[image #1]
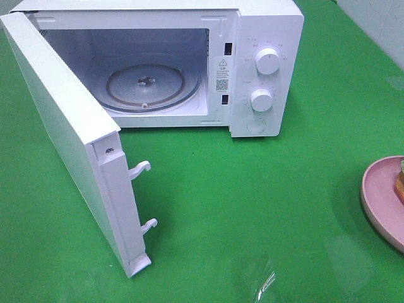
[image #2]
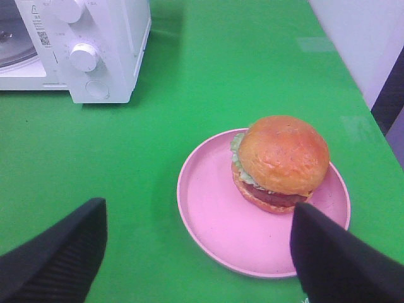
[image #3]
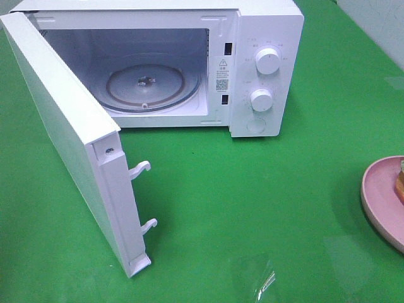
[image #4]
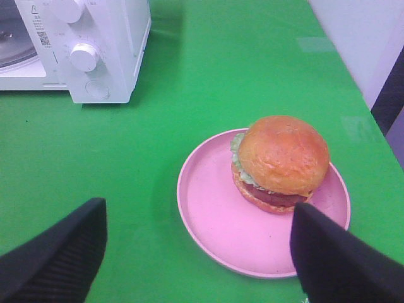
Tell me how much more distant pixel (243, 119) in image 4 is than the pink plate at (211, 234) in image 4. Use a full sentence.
How much farther pixel (243, 119) in image 4 is than the pink plate at (211, 234) in image 4 from the camera: 139 mm.
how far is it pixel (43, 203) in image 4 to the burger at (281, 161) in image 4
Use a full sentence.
Measured point to point, pixel (43, 203) in image 4 and the burger at (281, 161) in image 4 are 305 mm apart.
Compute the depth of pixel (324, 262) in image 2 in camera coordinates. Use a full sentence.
The camera is separated from pixel (324, 262) in image 2 by 97 mm.
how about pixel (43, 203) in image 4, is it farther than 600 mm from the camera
No.
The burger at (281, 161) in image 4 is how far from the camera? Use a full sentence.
From the look of it, the burger at (281, 161) in image 4 is 331 mm from the camera.
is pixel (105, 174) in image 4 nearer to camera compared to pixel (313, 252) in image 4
No.
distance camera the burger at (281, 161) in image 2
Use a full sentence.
The burger at (281, 161) in image 2 lies at roughly 331 mm from the camera.
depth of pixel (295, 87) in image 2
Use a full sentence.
Pixel (295, 87) in image 2 appears at a camera distance of 569 mm.
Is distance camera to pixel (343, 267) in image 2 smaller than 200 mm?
Yes.
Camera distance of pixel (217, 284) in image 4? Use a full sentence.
Measured from the camera, pixel (217, 284) in image 4 is 341 mm away.
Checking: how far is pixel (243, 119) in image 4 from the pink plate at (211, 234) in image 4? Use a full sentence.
Pixel (243, 119) in image 4 and the pink plate at (211, 234) in image 4 sit about 208 mm from each other.
